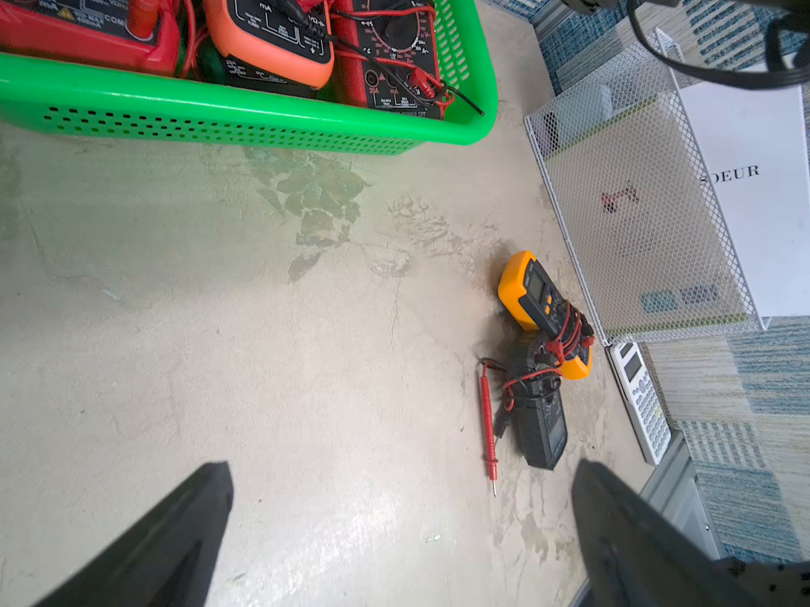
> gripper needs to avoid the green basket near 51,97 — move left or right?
Right.
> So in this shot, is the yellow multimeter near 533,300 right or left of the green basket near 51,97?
Right.
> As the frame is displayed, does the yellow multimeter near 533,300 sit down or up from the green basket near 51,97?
Down.
